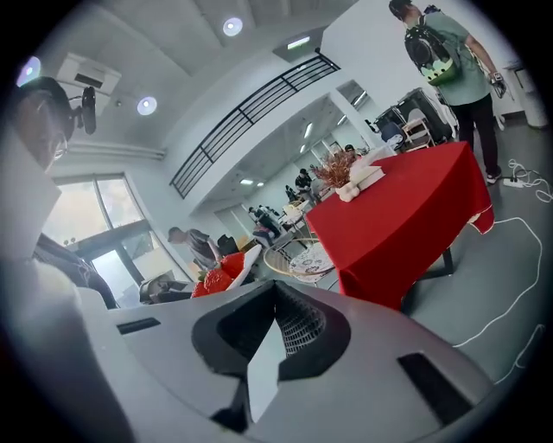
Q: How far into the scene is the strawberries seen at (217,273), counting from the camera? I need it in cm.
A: 14.1 centimetres
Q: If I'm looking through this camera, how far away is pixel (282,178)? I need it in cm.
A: 561.3 centimetres
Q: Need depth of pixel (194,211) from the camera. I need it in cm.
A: 367.9 centimetres
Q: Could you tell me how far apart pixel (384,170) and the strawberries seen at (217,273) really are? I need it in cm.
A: 84.6 centimetres
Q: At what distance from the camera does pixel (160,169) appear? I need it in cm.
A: 320.0 centimetres
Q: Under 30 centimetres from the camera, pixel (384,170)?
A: nope
